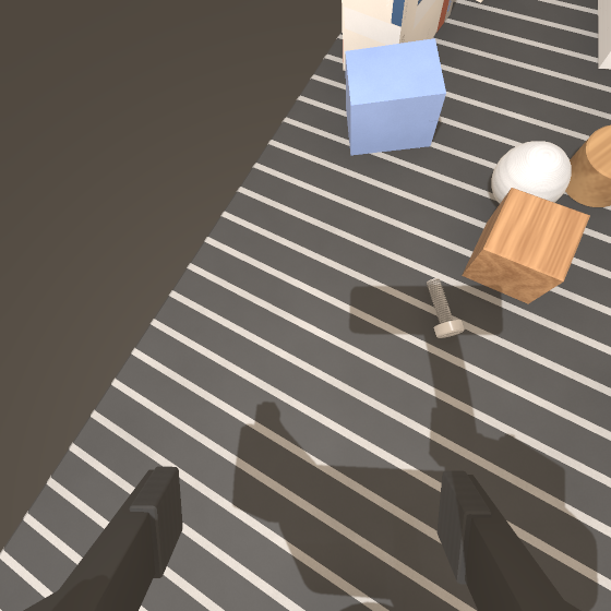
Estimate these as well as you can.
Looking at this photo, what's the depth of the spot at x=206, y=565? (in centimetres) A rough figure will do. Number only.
20
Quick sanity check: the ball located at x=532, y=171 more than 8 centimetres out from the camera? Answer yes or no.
Yes
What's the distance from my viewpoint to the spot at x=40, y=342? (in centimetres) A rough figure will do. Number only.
103
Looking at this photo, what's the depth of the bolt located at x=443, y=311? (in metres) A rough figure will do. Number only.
0.21
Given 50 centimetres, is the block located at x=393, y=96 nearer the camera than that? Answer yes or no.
Yes
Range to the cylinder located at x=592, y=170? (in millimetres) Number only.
208
